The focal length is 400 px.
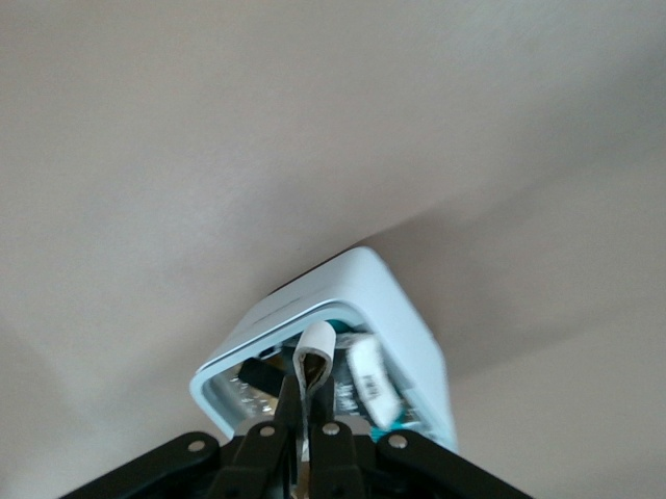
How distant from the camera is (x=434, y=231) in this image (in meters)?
0.339

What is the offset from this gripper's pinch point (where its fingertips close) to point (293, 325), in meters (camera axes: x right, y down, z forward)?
(-0.015, -0.013, 0.088)

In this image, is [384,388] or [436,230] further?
[436,230]

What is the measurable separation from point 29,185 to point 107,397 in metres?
0.268

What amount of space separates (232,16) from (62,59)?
162 mm

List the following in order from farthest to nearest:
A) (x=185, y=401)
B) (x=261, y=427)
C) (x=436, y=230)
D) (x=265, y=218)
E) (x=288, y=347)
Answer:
(x=185, y=401)
(x=265, y=218)
(x=436, y=230)
(x=288, y=347)
(x=261, y=427)

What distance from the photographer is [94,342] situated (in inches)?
18.32

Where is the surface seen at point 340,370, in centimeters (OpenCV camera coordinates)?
(0.3, 6.8, 22.9)

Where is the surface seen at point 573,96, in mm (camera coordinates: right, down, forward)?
(169, -110, 283)

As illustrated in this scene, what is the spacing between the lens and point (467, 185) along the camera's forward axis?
0.320m

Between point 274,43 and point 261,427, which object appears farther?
point 274,43

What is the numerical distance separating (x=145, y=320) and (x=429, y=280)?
30.6 centimetres

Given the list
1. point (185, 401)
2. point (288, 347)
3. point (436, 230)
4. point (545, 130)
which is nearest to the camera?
point (288, 347)

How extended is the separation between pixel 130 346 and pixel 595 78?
507 millimetres

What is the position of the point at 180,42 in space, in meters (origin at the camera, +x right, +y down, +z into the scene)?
(-0.125, -0.169, 0.321)

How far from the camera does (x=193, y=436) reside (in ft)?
0.363

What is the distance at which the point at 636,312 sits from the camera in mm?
332

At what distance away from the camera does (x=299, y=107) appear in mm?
323

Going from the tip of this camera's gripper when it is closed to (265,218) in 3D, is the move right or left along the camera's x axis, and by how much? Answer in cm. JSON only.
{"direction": "left", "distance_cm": 5.2}

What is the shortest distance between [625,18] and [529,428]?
0.355m

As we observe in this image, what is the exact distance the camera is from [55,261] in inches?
16.96

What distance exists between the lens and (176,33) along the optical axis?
1.049 ft

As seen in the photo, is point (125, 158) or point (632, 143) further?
point (125, 158)

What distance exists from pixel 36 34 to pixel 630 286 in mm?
540

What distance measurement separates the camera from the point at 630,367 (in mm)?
350

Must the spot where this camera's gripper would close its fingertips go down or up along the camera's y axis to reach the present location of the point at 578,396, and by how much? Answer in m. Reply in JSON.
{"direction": "down", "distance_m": 0.076}

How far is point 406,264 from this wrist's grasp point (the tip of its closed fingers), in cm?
21.1
